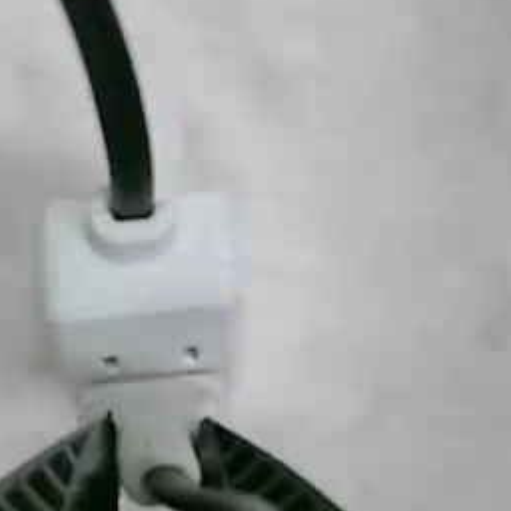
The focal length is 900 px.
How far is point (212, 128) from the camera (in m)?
0.15
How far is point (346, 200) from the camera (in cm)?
16.0
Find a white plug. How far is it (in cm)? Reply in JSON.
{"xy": [140, 296], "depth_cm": 12.4}
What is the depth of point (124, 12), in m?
0.15
